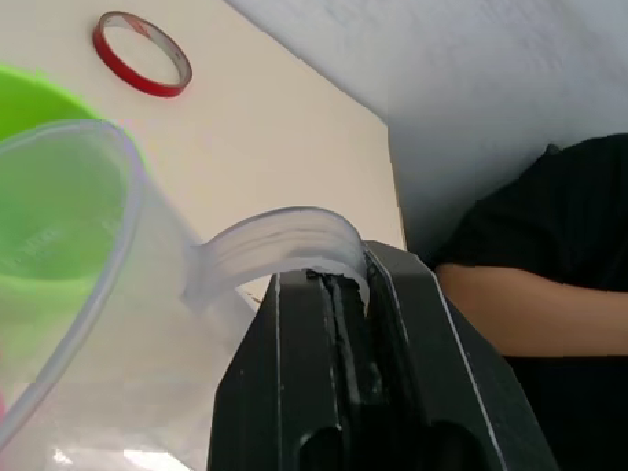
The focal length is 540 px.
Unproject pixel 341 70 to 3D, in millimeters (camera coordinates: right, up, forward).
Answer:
(36, 219, 732)

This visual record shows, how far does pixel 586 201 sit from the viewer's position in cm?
70.8

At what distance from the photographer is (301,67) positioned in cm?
72.6

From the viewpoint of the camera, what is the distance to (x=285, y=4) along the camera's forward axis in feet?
2.178

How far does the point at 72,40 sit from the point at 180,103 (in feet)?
0.316

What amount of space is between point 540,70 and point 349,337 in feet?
2.570

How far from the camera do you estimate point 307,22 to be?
2.237 ft

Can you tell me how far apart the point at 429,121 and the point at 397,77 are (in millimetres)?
87

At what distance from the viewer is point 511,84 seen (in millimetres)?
764

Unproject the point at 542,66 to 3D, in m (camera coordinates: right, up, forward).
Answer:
(0.307, 0.228, 0.747)

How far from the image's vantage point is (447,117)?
793mm

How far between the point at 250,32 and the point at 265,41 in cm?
2.5

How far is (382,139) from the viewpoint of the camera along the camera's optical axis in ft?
2.489

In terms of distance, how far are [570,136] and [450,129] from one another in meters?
0.185

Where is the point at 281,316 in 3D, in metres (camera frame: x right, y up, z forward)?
(-0.004, -0.010, 0.068)

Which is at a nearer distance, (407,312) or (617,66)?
(407,312)

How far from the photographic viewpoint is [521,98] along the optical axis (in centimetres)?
77.8

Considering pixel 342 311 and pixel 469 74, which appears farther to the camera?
pixel 469 74

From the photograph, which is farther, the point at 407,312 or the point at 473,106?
the point at 473,106

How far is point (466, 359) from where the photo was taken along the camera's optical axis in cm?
6.3

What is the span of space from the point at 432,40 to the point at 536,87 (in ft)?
0.565
